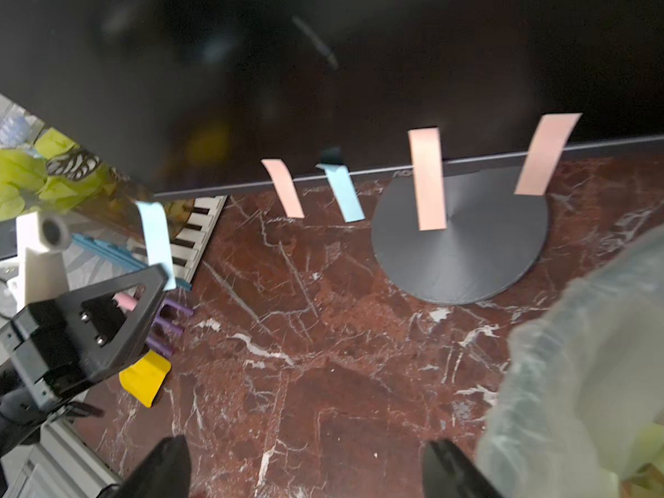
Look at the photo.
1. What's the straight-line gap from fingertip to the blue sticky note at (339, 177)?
26.2 cm in a straight line.
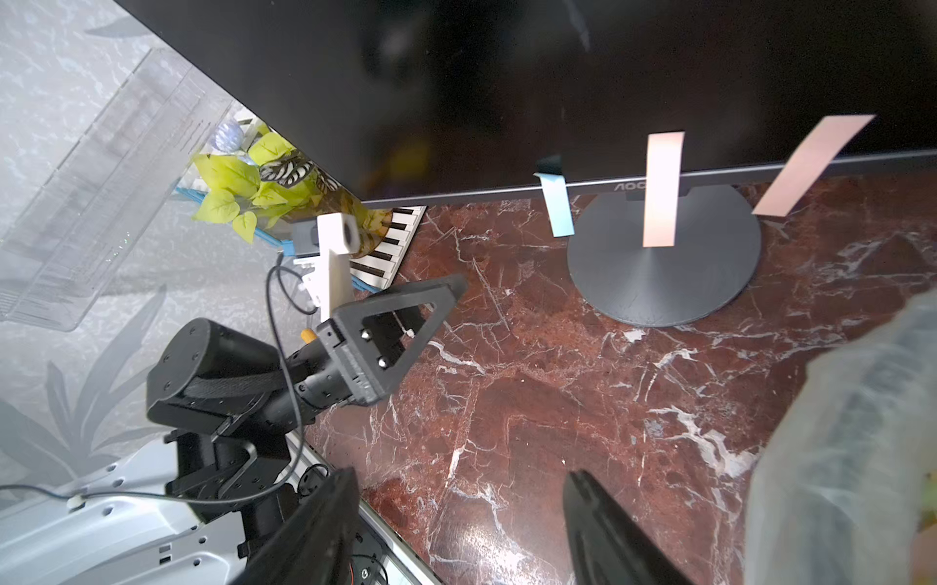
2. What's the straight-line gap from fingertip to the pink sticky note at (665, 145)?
23.1 cm in a straight line.
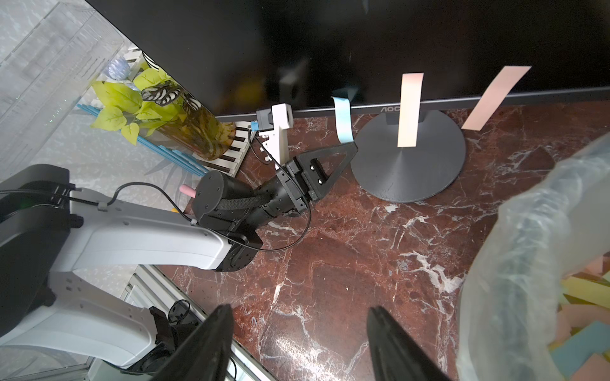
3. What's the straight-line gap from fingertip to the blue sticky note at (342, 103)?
24.9 cm in a straight line.
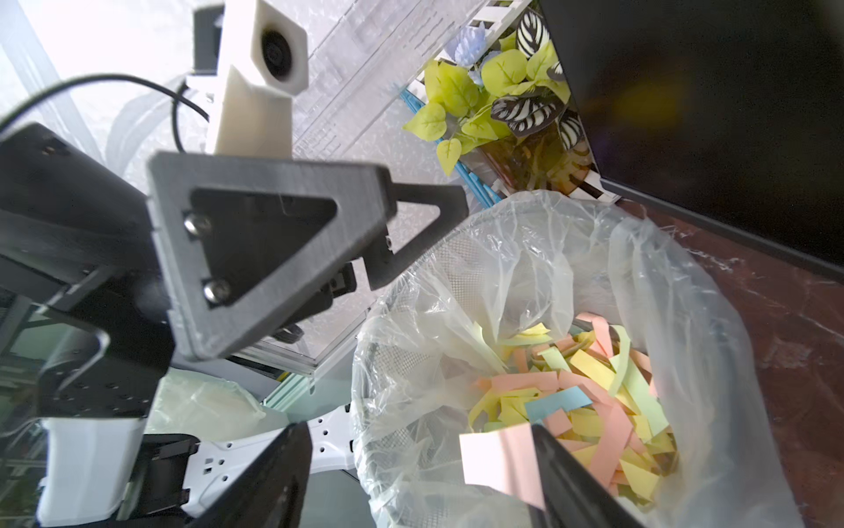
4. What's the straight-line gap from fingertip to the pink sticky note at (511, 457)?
3.2 cm in a straight line.
